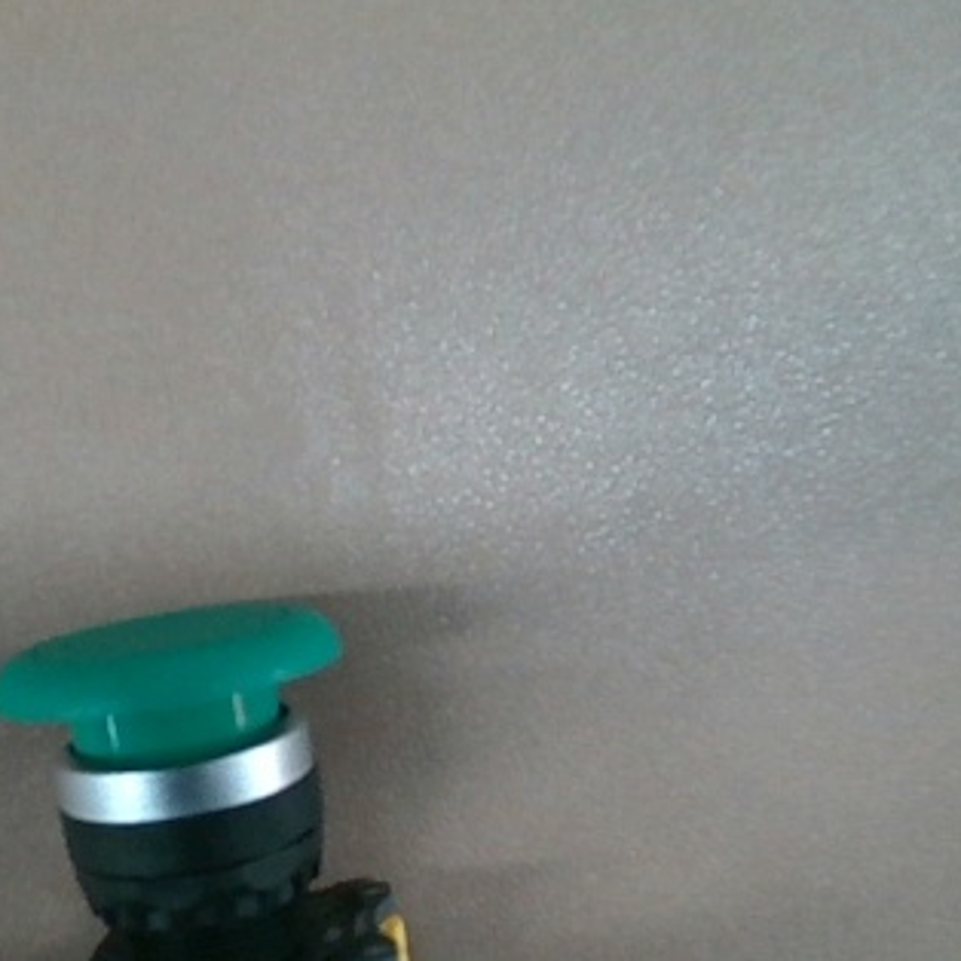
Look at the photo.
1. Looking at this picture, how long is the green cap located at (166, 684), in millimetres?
36 mm.
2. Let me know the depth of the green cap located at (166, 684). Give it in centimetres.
12.2 cm.
